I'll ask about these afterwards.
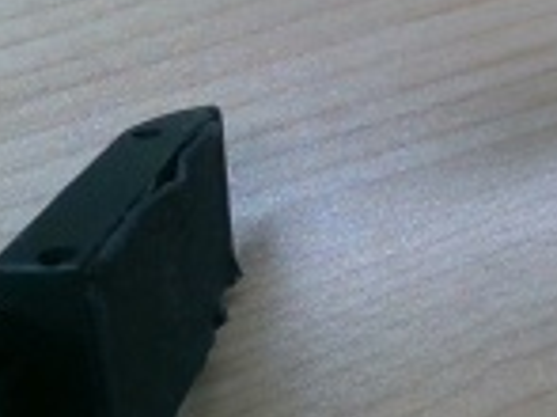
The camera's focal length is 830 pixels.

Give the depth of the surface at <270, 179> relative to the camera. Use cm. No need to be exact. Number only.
11
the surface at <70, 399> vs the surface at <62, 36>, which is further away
surface at <62, 36>
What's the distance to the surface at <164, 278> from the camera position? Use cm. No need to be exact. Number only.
8
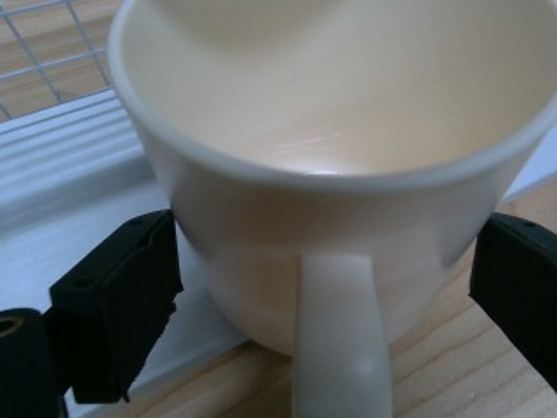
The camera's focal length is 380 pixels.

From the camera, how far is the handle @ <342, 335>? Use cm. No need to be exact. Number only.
5
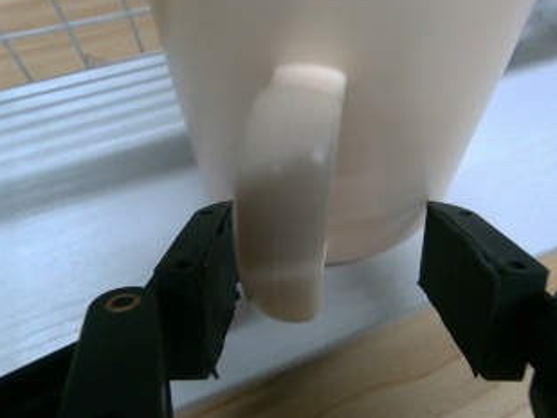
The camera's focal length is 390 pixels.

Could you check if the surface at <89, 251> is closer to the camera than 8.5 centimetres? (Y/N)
N
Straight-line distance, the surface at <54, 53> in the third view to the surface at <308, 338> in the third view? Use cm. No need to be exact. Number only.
20
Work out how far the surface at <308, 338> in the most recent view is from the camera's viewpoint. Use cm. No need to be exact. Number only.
11
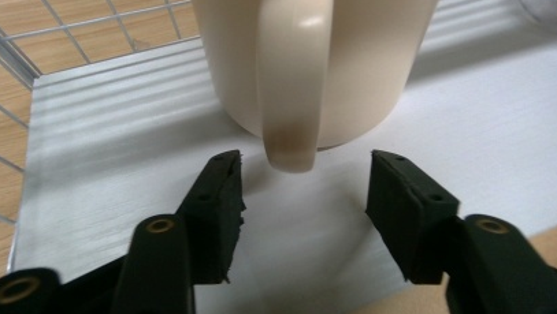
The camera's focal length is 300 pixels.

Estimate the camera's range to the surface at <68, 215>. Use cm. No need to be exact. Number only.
11
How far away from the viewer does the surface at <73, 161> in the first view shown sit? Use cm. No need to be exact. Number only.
12
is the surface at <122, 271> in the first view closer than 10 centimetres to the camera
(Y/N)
Y
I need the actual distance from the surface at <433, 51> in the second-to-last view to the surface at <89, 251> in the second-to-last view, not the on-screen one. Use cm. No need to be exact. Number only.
12
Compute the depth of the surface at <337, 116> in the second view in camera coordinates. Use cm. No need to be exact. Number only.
14
